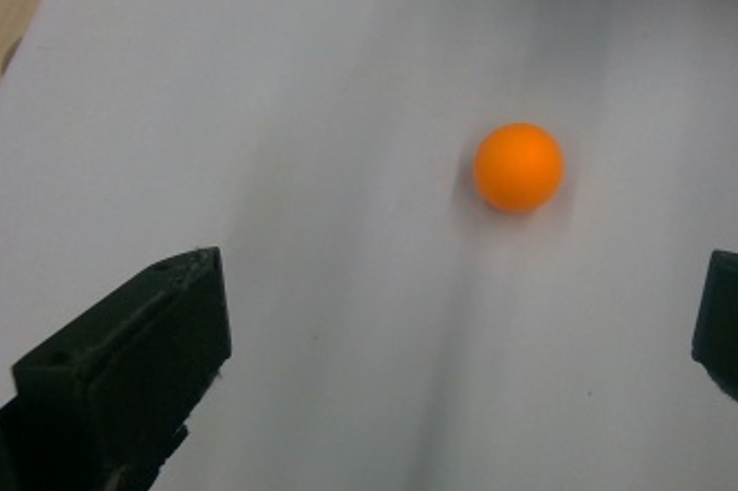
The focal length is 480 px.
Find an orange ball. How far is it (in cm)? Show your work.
Location: (521, 159)
Endpoints: (486, 199), (550, 135)
Size in pixels = sqrt((550 - 486)^2 + (199 - 135)^2) = 91 px
Actual size ≈ 3.9 cm
Depth = focal length * actual size / size in pixels = 480 * 3.9 / 91 = 20.6 cm
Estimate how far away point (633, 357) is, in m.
0.211
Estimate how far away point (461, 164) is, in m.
0.248
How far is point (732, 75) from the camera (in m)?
0.241
